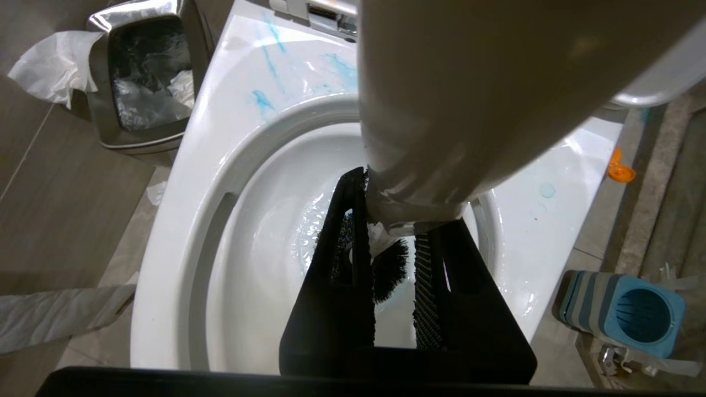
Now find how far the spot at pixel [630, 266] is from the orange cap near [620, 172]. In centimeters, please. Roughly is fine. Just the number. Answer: 30
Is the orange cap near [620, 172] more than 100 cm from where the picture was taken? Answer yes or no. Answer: no
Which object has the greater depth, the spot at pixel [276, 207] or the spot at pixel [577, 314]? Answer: spot at pixel [577, 314]
